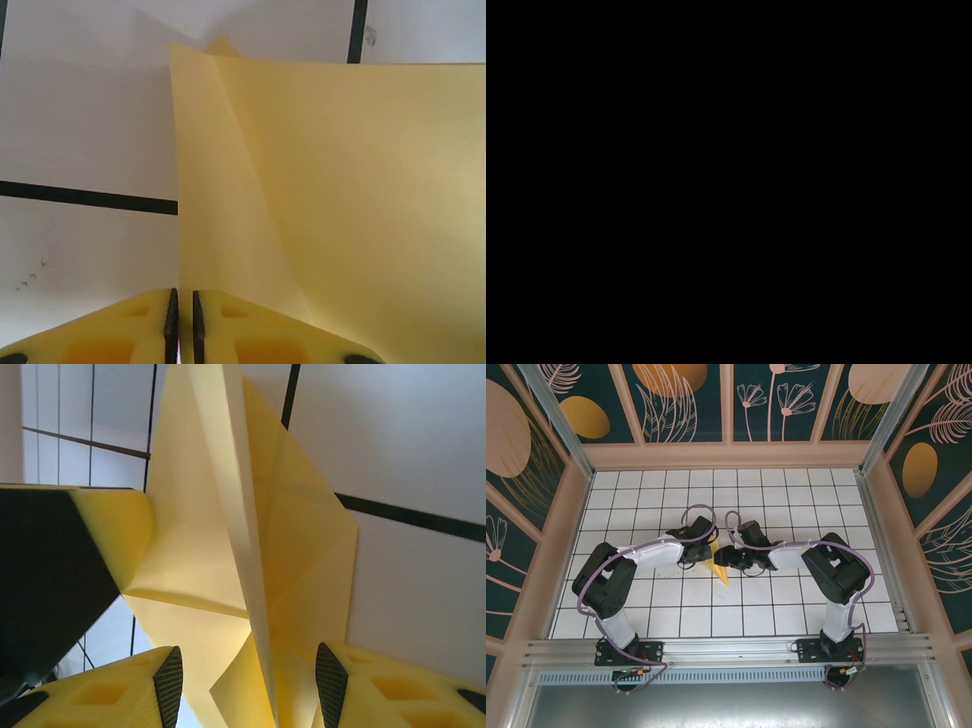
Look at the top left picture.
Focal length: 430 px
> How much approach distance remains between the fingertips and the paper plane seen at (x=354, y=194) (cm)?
3.6 centimeters from the fingertips.
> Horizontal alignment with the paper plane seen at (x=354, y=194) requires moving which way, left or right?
I'm going with right.
